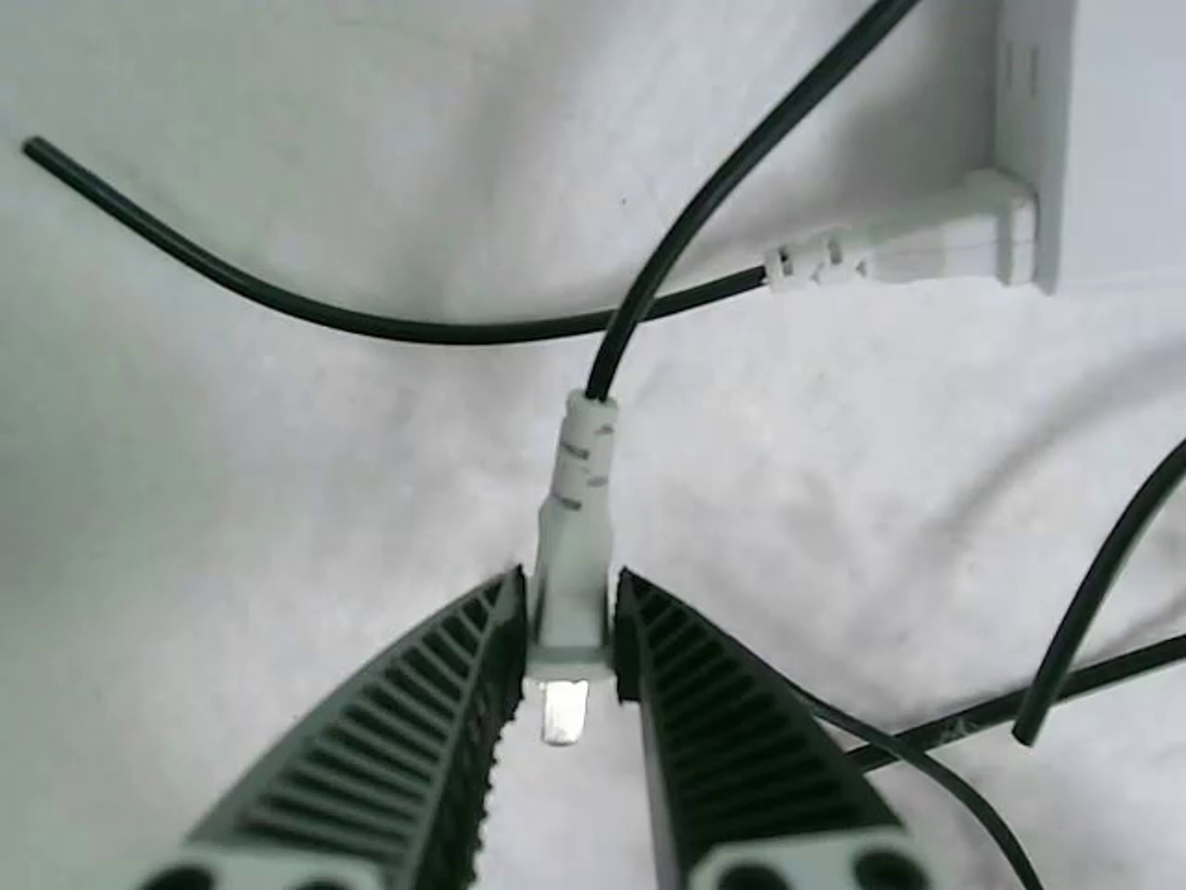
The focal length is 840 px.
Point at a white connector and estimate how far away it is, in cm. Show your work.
Pixel: (977, 227)
Opposite edges: (817, 232), (1035, 227)
Size in the image = √((1035 − 817)² + (232 − 227)²) = 218 px
True size ≈ 2.9 cm
Distance = focal length × true size / size in the image = 840 × 2.9 / 218 = 11.2 cm
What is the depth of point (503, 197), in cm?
12.5
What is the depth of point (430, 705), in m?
0.095
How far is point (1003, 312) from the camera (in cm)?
13.1
